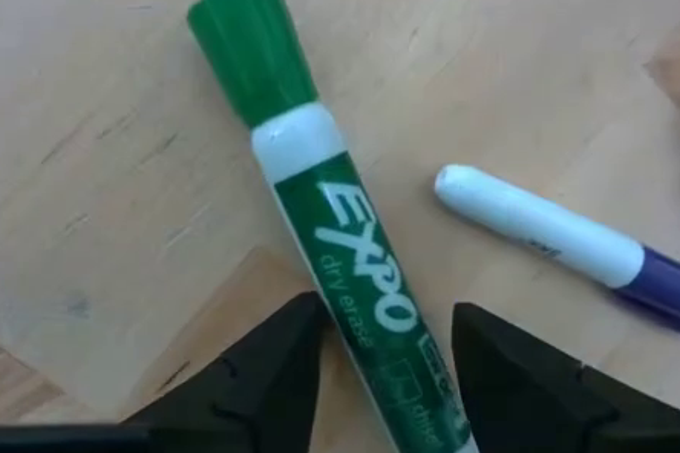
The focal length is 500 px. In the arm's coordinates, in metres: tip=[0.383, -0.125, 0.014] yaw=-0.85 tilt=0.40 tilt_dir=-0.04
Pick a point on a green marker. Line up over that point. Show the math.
Green marker: at (322, 254)
Where the gripper would land: (385, 322)
Offset right in the picture ≈ -0.018 m
Offset up in the picture ≈ 0.017 m
Picture right, in the arm's axes = (cos(yaw), sin(yaw)) = (cos(-0.85), sin(-0.85)) = (0.660, -0.751)
Picture up, in the arm's axes = (-sin(yaw), cos(yaw)) = (0.751, 0.660)
Move = offset right * picture right + offset up * picture up = -0.018 * (0.660, -0.751) + 0.017 * (0.751, 0.660) = (0.001, 0.025) m
Goal = tip + move = (0.383, -0.125) + (0.001, 0.025) = (0.384, -0.100) m
Length of the move = sqrt(0.001^2 + 0.025^2) = 0.025 m
Already lined up (within 0.02 m)? 0.025 >= 0.02, so no
